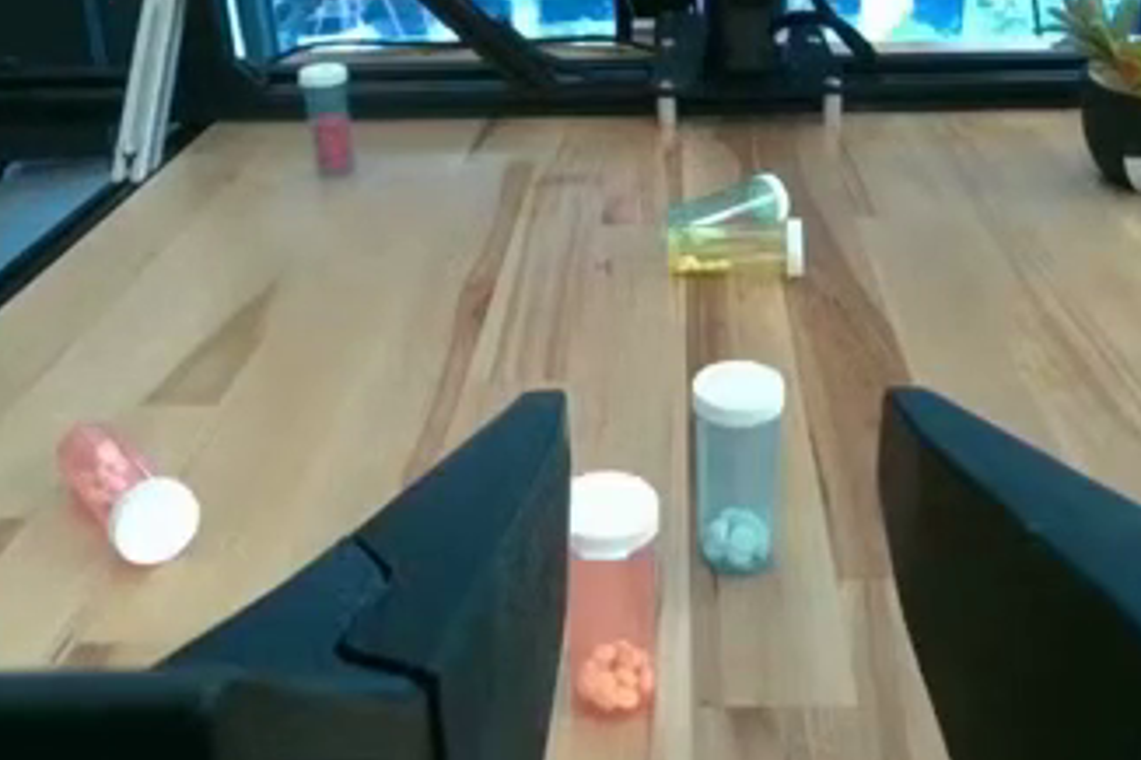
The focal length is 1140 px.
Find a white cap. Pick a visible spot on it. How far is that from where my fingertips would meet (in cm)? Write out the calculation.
Where the fingertips would meet: at (745, 433), depth ≈ 10.9 cm
White cap: at (159, 513), depth ≈ 35.6 cm
Ahead = object depth − fingertip depth = 35.6 − 10.9 = 24.7 cm
Right of the fingertips ≈ -16.1 cm
Down from the fingertips ≈ 6.8 cm
Total distance = √(ahead² + right² + down²) = √(24.7² + (-16.1)² + 6.8²) = 30.3 cm
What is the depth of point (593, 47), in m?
0.796
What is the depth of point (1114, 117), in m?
0.603
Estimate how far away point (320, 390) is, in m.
0.451
